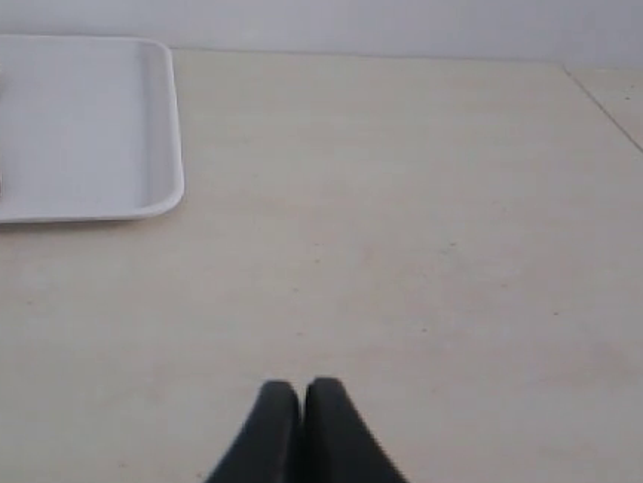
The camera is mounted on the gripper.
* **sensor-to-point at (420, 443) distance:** 0.334 m.
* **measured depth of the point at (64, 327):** 0.366 m.
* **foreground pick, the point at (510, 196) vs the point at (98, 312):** The point at (98, 312).
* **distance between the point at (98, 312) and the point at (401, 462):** 0.171 m.
